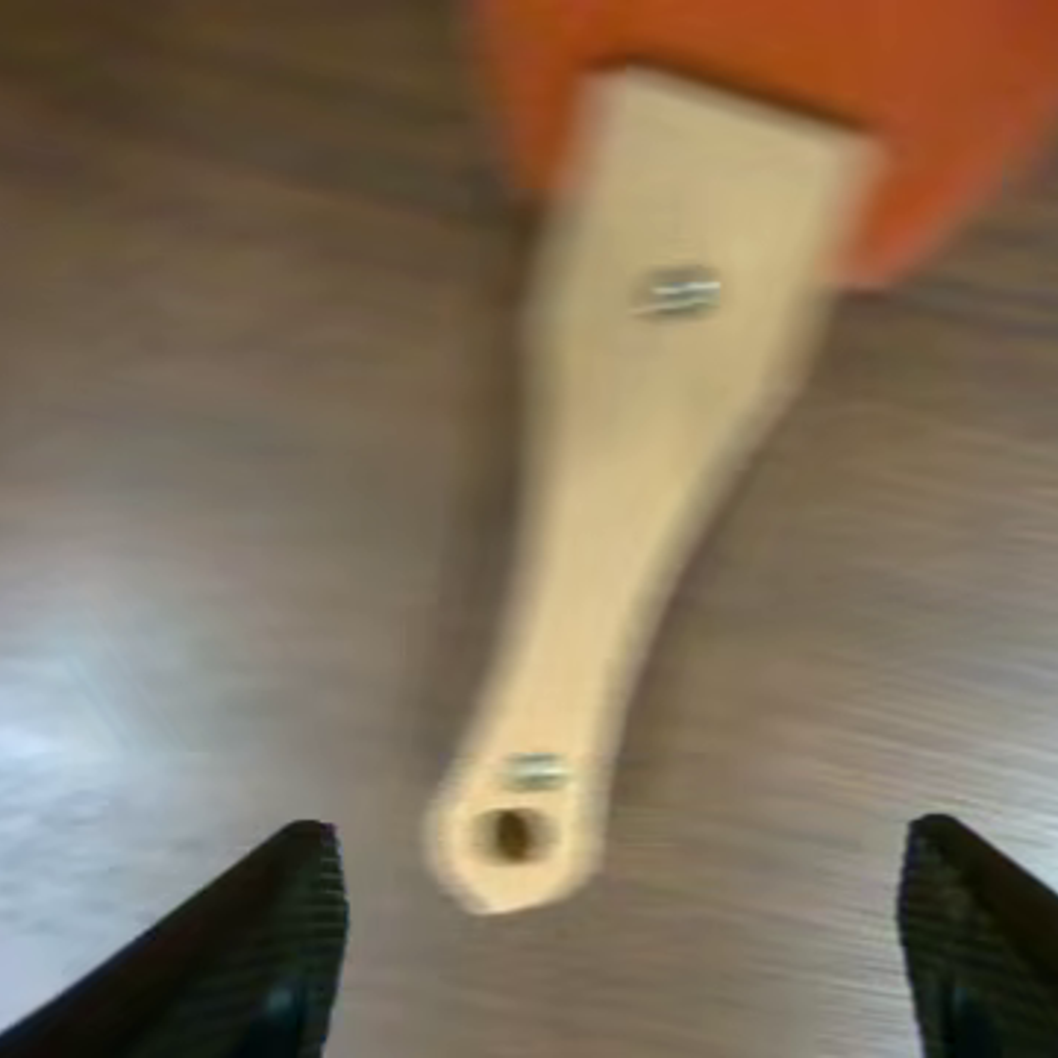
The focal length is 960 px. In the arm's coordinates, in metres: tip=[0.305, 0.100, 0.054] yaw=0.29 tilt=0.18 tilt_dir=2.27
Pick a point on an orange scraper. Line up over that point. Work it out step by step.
Orange scraper: pixel (759, 142)
Where the gripper would land: (653, 619)
Gap right in the picture ≈ 0.012 m
Gap up in the picture ≈ 0.073 m
Picture right, in the arm's axes = (cos(yaw), sin(yaw)) = (cos(0.29), sin(0.29)) = (0.958, 0.286)
Picture up, in the arm's axes = (-sin(yaw), cos(yaw)) = (-0.286, 0.958)
Move = gap right * picture right + gap up * picture up = 0.012 * (0.958, 0.286) + 0.073 * (-0.286, 0.958) = (-0.009, 0.073) m
Goal = tip + move = (0.305, 0.100) + (-0.009, 0.073) = (0.296, 0.173) m
Distance to move = sqrt((-0.009)^2 + 0.073^2) = 0.074 m
Lined up to begin with (within 0.02 m)? 0.074 >= 0.02, so no
